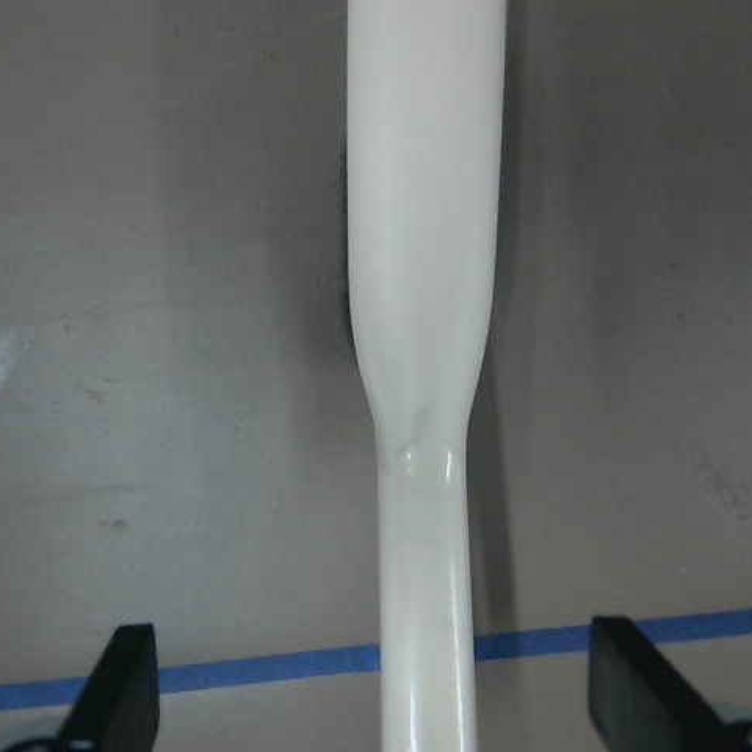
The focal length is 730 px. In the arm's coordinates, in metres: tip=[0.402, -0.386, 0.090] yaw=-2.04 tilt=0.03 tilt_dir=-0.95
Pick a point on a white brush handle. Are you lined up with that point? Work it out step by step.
White brush handle: pixel (426, 61)
Where the gripper would land: (343, 508)
Offset right in the picture ≈ 0.021 m
Offset up in the picture ≈ 0.137 m
Picture right, in the arm's axes = (cos(yaw), sin(yaw)) = (cos(-2.04), sin(-2.04)) = (-0.452, -0.892)
Picture up, in the arm's axes = (-sin(yaw), cos(yaw)) = (0.892, -0.452)
Move = offset right × picture right + offset up × picture up = 0.021 × (-0.452, -0.892) + 0.137 × (0.892, -0.452) = (0.113, -0.081) m
Goal = tip + move = (0.402, -0.386) + (0.113, -0.081) = (0.515, -0.467) m
Length of the move = √(0.113² + (-0.081)²) = 0.139 m
Lined up (within 0.02 m)? 0.139 ≥ 0.02, so no
